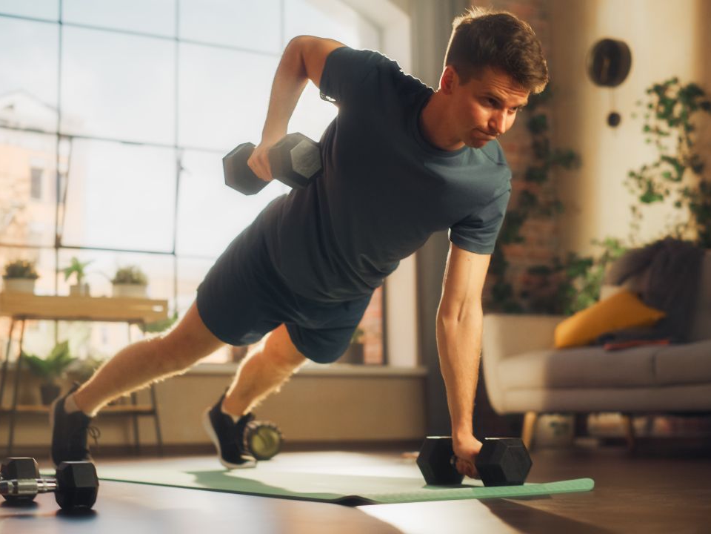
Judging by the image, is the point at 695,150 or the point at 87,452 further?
the point at 695,150

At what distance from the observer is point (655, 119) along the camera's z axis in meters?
5.34

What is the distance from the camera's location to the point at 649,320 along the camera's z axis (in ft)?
14.4

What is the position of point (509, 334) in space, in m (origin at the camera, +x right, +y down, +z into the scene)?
(0.75, 0.32, 4.73)

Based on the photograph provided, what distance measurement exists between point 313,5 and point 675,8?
7.00 ft

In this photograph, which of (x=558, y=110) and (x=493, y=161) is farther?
(x=558, y=110)

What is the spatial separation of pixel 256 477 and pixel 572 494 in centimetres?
92

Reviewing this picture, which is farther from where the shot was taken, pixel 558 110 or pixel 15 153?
pixel 558 110

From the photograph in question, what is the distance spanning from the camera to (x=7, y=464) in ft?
5.93

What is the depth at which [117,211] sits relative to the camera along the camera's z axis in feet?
17.6

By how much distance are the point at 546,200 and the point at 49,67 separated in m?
3.06

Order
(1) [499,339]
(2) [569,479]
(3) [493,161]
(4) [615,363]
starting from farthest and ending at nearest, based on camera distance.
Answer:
1. (1) [499,339]
2. (4) [615,363]
3. (2) [569,479]
4. (3) [493,161]

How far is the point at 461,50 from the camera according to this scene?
1.84 meters

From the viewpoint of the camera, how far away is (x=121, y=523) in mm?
1483

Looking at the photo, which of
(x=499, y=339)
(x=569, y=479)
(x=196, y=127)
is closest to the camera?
(x=569, y=479)

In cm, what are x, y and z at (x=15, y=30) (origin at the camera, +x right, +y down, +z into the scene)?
(-182, -127, 520)

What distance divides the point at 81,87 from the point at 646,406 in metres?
3.40

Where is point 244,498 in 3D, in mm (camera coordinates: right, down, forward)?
(-221, 460, 1944)

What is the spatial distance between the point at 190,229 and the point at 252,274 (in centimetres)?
332

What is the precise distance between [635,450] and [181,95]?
3141 millimetres

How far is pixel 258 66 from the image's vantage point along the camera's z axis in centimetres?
584

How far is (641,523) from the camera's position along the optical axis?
4.72ft

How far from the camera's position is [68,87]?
529cm
